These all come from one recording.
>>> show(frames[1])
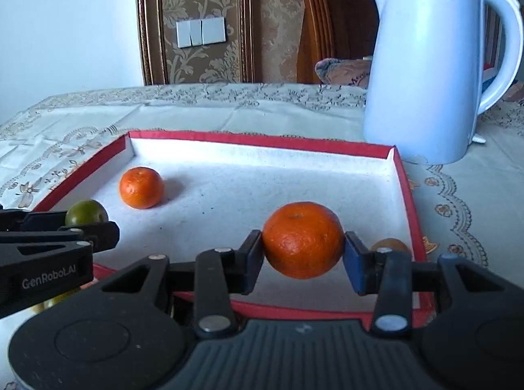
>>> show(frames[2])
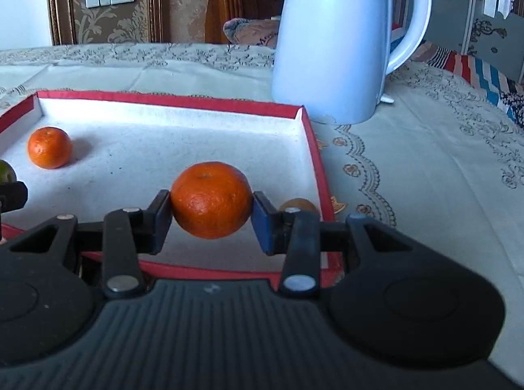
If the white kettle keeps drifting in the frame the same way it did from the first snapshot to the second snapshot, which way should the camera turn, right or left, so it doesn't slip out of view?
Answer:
left
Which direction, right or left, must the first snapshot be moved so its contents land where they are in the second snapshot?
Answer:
left
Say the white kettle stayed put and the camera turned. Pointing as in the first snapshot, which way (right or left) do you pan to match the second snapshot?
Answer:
right
